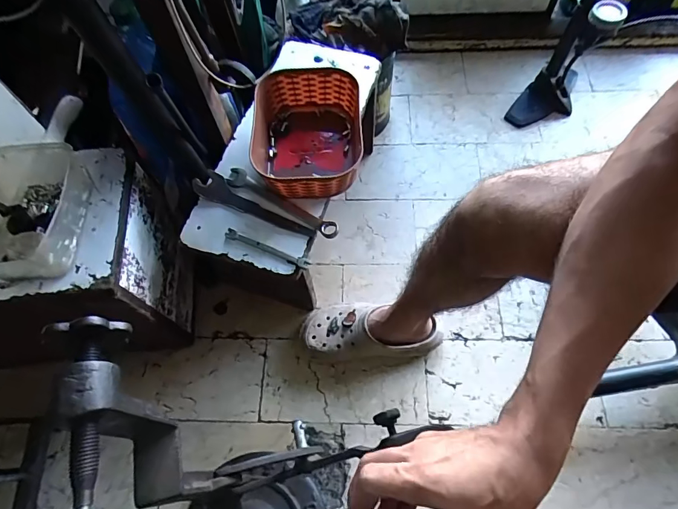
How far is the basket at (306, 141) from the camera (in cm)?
65.1
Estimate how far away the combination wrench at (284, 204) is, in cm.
63.7
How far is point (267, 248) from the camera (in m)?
0.60
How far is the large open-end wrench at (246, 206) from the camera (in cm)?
63.0
